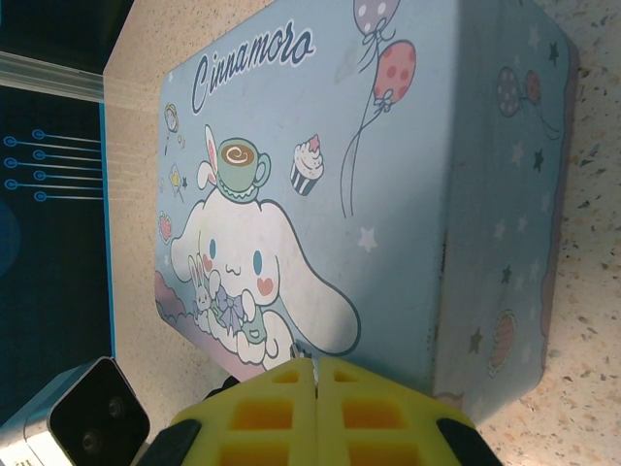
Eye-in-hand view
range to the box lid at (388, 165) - 8.2 centimeters.
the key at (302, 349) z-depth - 10.7 centimeters.
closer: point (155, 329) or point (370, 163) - Point (370, 163).
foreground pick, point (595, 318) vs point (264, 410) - Point (264, 410).
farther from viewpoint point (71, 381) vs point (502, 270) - Point (71, 381).
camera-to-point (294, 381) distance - 8.1 centimeters.
